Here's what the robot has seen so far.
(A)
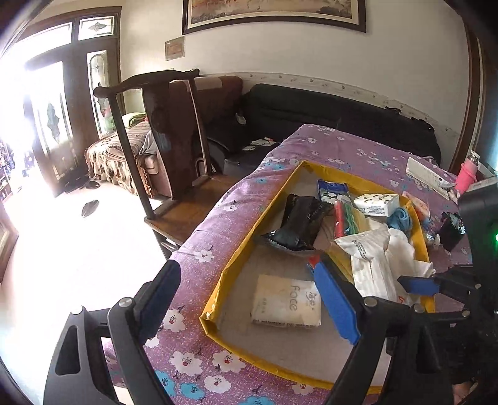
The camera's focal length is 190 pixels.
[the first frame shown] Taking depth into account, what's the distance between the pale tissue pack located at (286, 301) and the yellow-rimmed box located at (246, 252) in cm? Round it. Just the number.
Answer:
6
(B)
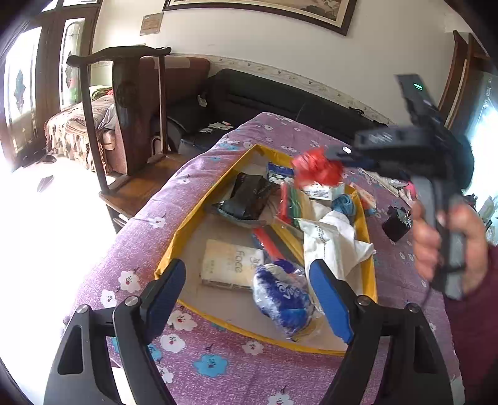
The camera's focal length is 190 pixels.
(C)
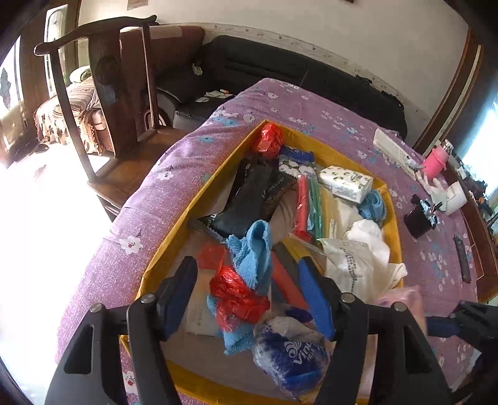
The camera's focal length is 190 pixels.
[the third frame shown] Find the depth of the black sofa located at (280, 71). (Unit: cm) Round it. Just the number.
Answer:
118
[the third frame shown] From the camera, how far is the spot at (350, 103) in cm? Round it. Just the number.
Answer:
119
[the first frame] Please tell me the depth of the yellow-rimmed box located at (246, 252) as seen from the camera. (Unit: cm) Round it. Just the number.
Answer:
19
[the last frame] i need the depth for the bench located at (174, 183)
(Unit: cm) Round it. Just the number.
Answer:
20
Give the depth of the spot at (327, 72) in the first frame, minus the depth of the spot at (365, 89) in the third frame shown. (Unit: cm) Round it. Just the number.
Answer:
18
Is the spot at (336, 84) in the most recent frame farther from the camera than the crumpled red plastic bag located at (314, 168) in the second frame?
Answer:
Yes.
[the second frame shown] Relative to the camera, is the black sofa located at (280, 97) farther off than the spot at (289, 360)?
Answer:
Yes.
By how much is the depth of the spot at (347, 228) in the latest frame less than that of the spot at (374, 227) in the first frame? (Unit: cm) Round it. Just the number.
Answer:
3
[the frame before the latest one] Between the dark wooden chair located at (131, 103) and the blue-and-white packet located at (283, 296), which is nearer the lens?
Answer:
blue-and-white packet
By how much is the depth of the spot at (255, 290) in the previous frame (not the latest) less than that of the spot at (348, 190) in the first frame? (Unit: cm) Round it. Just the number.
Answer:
14
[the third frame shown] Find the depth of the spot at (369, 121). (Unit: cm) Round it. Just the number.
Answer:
60
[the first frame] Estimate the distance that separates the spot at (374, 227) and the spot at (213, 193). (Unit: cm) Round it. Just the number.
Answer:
68
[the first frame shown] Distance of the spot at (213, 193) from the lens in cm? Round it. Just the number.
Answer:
81
